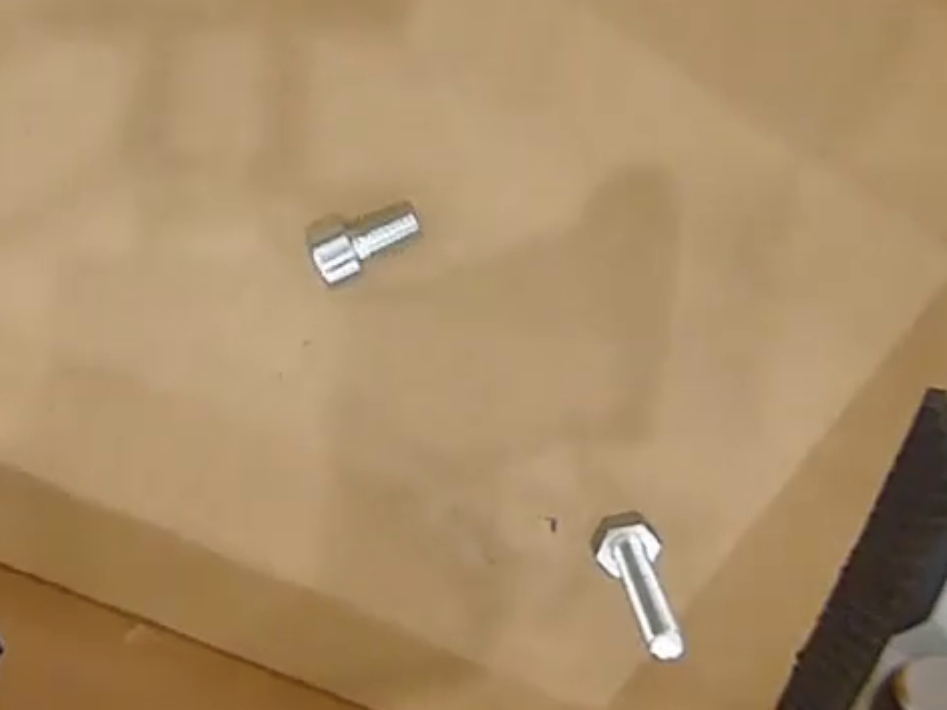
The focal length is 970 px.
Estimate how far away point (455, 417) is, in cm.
21.6
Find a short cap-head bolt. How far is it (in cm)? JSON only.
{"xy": [362, 238], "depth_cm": 19.2}
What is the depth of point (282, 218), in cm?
19.4
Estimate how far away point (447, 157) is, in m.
0.190
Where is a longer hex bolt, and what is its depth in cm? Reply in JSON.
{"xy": [638, 582], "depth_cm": 21.4}
